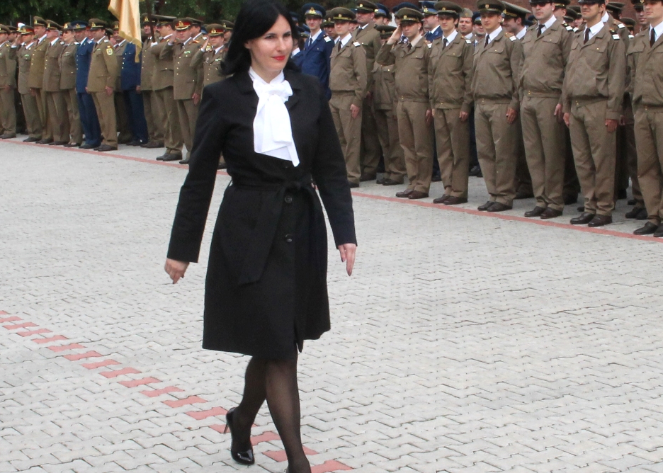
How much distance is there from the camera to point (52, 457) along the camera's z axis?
530cm

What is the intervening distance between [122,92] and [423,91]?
8.36m

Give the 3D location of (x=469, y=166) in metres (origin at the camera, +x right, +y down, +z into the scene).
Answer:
(1.67, -0.85, 14.61)

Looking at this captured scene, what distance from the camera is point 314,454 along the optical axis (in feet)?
17.3

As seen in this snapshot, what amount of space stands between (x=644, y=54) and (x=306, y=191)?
22.8 ft

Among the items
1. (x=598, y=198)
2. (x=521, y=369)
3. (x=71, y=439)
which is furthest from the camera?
(x=598, y=198)

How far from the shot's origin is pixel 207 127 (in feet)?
15.4

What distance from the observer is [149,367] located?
264 inches

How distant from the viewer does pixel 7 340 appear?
7453 millimetres

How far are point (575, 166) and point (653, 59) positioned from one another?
1651 millimetres

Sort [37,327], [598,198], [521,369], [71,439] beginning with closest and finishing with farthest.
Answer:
[71,439] < [521,369] < [37,327] < [598,198]

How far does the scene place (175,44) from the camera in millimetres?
18191

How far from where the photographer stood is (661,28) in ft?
35.5

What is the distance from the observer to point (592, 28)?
37.5 ft

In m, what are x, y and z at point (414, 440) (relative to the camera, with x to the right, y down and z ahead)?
(0.36, 0.90, 5.40)

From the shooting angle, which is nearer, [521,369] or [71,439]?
[71,439]

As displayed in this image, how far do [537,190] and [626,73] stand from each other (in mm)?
1647

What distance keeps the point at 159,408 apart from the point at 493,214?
277 inches

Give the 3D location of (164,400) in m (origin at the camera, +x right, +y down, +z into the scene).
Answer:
(-0.83, 0.82, 6.10)

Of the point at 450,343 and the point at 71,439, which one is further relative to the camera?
the point at 450,343

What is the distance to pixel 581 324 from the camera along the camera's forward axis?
24.6 ft

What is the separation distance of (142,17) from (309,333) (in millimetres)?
18575
